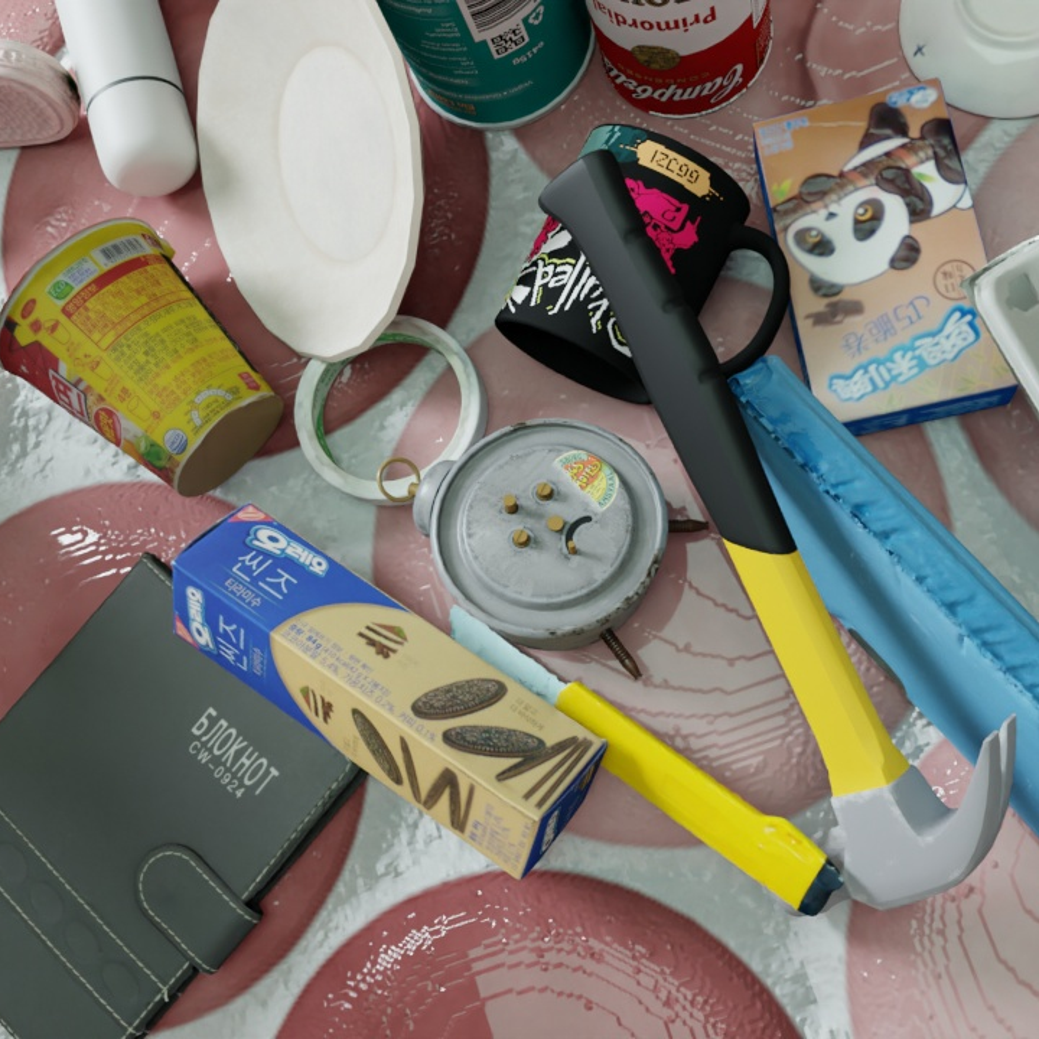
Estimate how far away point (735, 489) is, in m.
0.513
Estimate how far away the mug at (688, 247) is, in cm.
59.7
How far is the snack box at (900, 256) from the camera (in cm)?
60.2
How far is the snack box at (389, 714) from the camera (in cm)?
59.4
